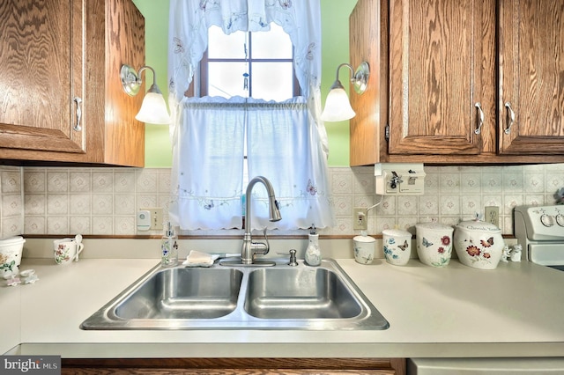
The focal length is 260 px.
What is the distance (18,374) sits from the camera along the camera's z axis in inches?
25.0

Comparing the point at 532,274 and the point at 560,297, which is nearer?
the point at 560,297

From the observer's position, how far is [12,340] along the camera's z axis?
64cm

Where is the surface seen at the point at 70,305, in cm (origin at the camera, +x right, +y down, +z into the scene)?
(-65, 37, 81)

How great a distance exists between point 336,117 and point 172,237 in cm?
93

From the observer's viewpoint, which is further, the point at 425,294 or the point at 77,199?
the point at 77,199

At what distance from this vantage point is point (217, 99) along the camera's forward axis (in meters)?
1.32

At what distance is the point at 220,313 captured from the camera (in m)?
1.14

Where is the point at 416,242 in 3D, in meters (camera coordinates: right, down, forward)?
(0.68, 0.28, 1.33)

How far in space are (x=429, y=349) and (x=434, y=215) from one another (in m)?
0.87

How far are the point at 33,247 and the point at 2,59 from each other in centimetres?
90

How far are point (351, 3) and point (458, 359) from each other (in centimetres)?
157

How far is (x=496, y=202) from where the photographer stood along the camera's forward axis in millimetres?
1366

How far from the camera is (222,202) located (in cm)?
130

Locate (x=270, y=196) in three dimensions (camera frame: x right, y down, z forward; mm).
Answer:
(-46, 39, 1110)

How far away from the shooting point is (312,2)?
4.20 feet

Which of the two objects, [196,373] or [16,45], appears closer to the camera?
[196,373]

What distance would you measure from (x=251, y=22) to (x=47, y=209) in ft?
4.45

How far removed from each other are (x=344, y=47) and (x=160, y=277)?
1.43 meters

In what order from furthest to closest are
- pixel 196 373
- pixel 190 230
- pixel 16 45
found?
1. pixel 190 230
2. pixel 16 45
3. pixel 196 373

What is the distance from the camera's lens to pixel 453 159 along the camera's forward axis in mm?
1030

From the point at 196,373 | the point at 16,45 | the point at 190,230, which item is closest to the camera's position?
the point at 196,373

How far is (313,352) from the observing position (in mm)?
652
